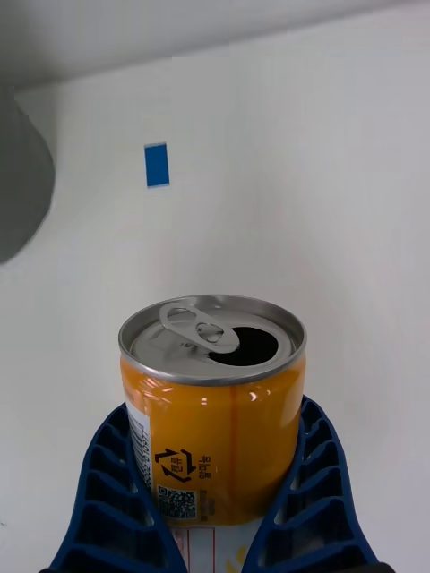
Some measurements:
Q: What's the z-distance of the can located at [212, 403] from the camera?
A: Around 0.09 m.
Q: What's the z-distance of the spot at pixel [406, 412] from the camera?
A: Around 0.24 m.
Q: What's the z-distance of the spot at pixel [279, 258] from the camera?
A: Around 0.27 m.
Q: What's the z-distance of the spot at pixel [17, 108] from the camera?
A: Around 0.26 m.
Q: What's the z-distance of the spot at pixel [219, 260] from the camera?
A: Around 0.27 m.
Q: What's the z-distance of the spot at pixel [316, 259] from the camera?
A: Around 0.26 m.
